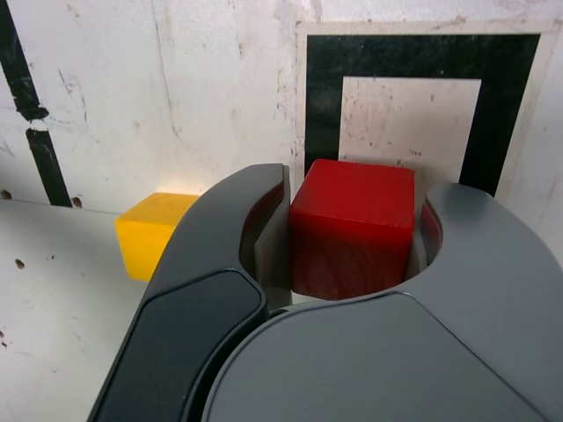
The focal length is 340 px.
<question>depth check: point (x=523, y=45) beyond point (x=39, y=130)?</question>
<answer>No.</answer>
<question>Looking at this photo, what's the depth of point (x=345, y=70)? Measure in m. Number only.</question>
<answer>0.162</answer>
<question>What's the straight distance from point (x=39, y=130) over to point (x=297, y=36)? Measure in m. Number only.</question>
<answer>0.181</answer>
